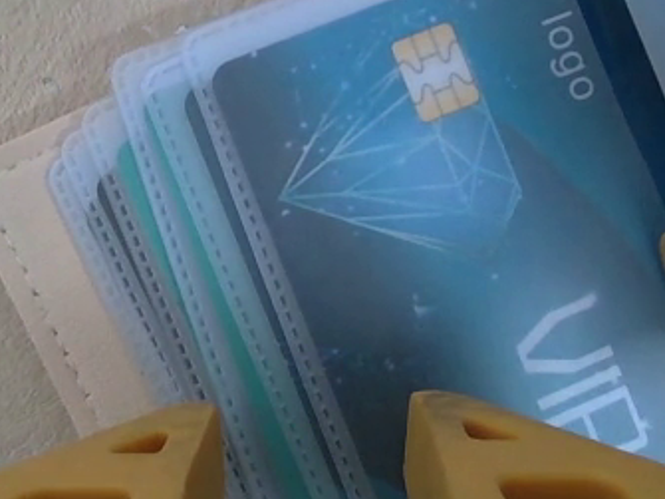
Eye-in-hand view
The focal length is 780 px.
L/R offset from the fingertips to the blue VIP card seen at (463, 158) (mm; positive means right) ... +19
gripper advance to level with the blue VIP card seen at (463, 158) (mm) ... 18
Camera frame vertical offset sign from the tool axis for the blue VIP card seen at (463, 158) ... up
